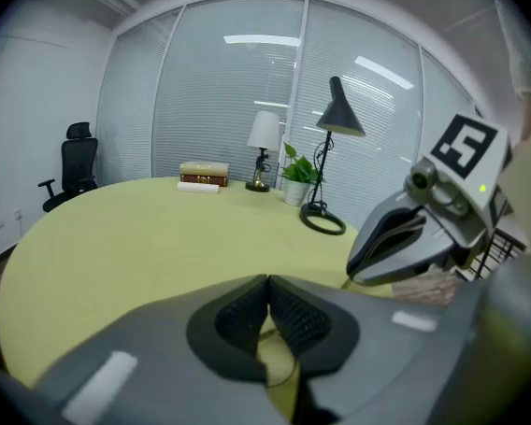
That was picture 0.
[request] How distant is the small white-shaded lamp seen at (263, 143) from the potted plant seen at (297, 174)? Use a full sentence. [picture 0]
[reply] The distance from the potted plant seen at (297, 174) to the small white-shaded lamp seen at (263, 143) is 23.0 centimetres.
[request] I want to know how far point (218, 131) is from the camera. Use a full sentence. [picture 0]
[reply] From the lens, point (218, 131) is about 86.6 centimetres away.
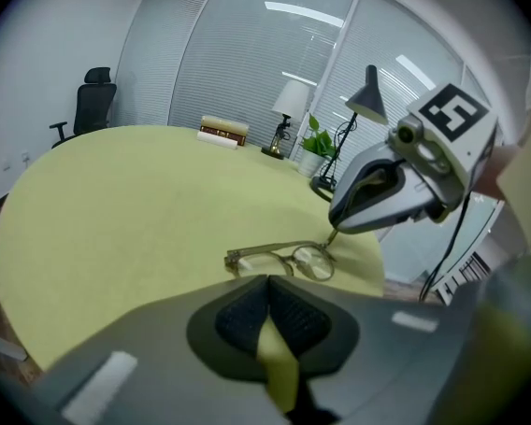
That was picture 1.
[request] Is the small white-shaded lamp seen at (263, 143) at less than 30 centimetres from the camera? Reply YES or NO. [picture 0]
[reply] NO.
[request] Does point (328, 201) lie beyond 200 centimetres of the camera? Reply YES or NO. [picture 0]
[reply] NO.
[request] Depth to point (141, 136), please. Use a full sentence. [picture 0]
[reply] The camera sees point (141, 136) at a depth of 89.8 centimetres.
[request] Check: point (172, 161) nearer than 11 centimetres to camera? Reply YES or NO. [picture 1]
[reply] NO.
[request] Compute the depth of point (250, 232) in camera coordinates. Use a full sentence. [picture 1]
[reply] The z-distance from the camera to point (250, 232) is 17.9 centimetres.
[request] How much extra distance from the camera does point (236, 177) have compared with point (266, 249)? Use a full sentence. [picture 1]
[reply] Point (236, 177) is more remote from the camera than point (266, 249) by 14.0 centimetres.
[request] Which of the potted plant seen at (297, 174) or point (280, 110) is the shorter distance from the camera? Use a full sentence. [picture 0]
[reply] Depth-wise, of the potted plant seen at (297, 174) and point (280, 110), the nearer is the potted plant seen at (297, 174).
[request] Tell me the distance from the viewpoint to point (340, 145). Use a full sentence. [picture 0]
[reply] Relative to the camera, point (340, 145) sits at a depth of 82.8 centimetres.
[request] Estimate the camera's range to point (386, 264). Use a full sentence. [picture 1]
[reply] The distance between the lens and point (386, 264) is 109.2 centimetres.
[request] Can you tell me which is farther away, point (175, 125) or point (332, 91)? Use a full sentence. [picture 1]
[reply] Ranking point (175, 125) and point (332, 91) by depth, the farther comes out as point (175, 125).
